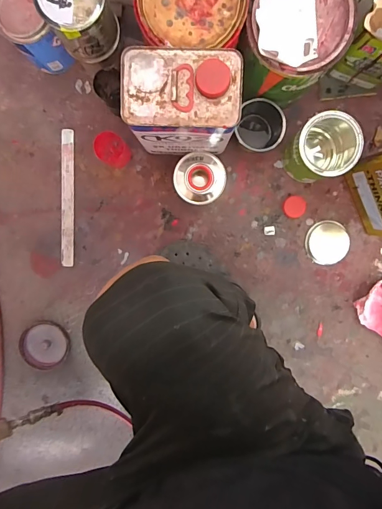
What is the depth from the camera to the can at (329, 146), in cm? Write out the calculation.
Opposite edges: (286, 150), (363, 150)
Actual span across the view ≈ 14.6 cm
Apparent span = 363 − 286 = 77 px
Focal length ≈ 360 px
Distance from the camera = focal length × actual span / apparent span = 360 × 14.6 / 77 = 68.3 cm
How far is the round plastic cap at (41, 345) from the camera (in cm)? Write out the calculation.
Opposite edges: (18, 344), (70, 344)
Actual span across the view ≈ 11.2 cm
Apparent span = 70 − 18 = 52 px
Distance from the camera = focal length × actual span / apparent span = 360 × 11.2 / 52 = 77.5 cm
